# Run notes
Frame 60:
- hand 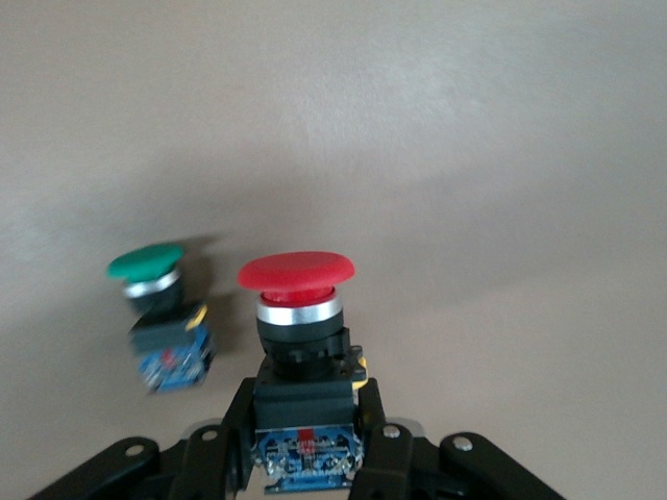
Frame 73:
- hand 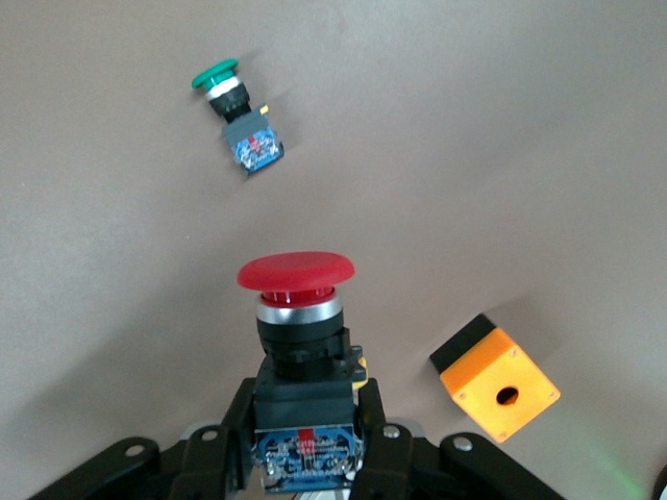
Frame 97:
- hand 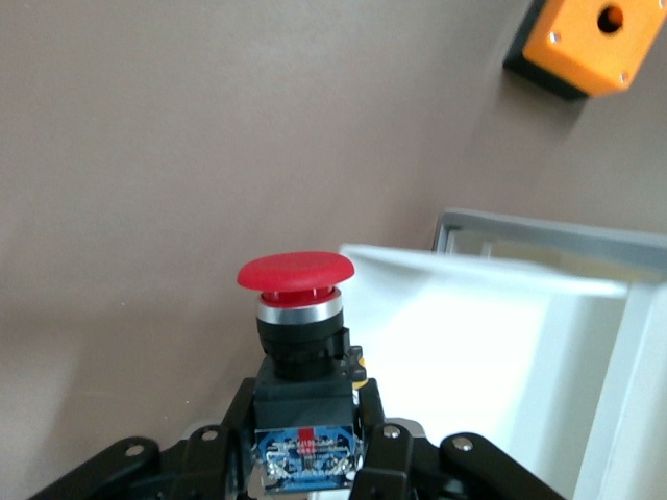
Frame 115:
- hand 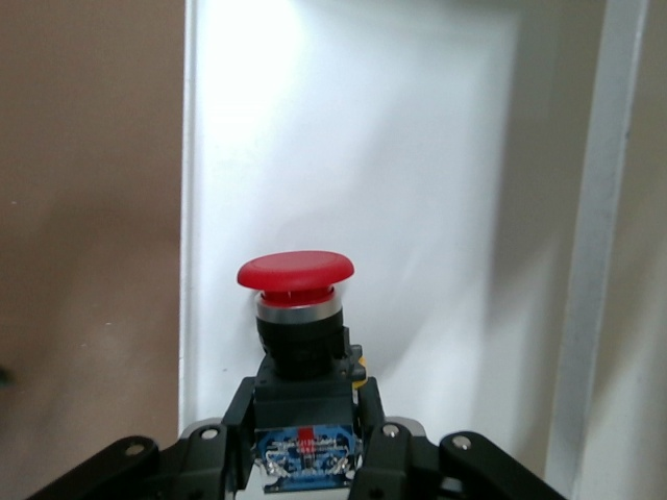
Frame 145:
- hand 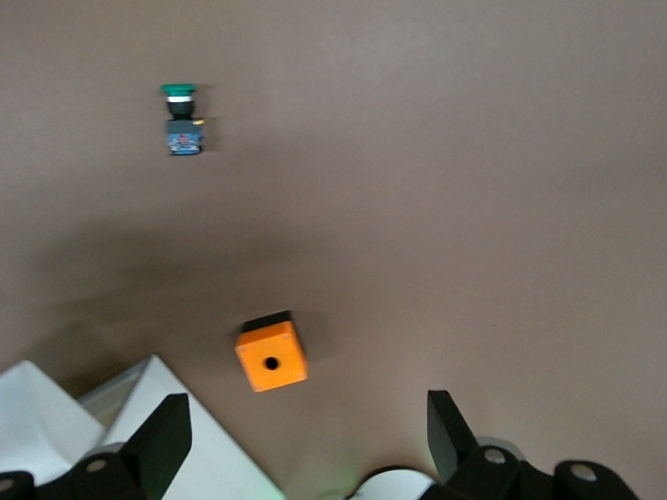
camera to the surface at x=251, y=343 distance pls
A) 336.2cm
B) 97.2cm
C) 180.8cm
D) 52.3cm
D)
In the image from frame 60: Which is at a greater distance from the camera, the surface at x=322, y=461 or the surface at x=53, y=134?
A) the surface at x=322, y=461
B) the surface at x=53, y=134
B)
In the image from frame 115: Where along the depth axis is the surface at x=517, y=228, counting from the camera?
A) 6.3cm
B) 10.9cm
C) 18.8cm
C)
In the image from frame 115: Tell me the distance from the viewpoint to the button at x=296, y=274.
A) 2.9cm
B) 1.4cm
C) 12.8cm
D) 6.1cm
C)
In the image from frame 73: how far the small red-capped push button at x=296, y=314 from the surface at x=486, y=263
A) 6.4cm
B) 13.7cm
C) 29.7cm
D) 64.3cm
C)
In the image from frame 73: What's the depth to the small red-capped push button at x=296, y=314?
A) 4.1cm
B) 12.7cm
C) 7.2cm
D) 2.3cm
B)
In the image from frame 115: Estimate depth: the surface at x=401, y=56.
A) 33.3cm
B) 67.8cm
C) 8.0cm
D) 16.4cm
D)
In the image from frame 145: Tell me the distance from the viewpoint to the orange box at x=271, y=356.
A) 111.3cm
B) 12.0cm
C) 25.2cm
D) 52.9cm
D)
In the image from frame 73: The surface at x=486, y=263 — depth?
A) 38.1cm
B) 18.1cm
A)
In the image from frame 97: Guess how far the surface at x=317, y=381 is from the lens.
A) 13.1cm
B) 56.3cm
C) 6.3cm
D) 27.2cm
A)
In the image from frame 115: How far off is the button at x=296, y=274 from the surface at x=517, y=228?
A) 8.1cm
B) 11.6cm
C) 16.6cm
B)
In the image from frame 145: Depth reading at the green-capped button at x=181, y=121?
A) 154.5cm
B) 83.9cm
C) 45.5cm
C)
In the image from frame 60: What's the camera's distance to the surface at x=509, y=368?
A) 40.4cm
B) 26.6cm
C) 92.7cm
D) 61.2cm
B)
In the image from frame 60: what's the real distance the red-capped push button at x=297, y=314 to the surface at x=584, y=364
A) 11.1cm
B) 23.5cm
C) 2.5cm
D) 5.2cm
B)
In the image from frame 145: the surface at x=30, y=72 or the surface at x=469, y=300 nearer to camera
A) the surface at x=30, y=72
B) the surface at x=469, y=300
A)
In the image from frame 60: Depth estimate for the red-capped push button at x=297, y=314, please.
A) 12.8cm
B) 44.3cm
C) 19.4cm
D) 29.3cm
A)
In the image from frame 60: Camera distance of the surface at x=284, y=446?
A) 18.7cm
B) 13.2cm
B)
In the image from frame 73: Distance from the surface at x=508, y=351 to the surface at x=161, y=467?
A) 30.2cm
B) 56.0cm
A)
